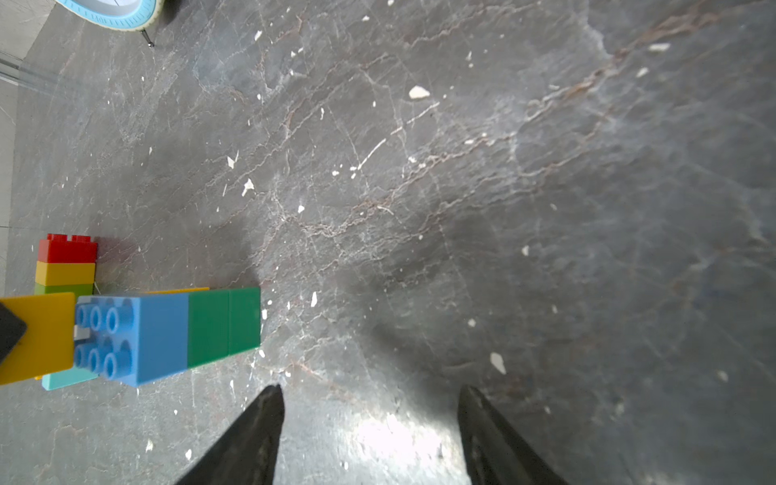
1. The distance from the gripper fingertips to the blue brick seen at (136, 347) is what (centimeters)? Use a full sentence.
From the end effector fingertips to the blue brick seen at (136, 347) it is 9.6 cm.
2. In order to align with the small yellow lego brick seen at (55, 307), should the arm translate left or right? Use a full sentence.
To bring the tool in line with the small yellow lego brick seen at (55, 307), nudge it left.
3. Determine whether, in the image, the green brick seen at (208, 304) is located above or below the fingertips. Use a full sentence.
In the image, the green brick seen at (208, 304) is above the fingertips.
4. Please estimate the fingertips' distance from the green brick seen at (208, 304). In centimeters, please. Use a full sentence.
The straight-line distance between the gripper tips and the green brick seen at (208, 304) is 9.2 cm.
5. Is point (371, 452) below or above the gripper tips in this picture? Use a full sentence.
In the picture, point (371, 452) is below the gripper tips.
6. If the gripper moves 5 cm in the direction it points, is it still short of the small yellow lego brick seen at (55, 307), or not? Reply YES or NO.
NO
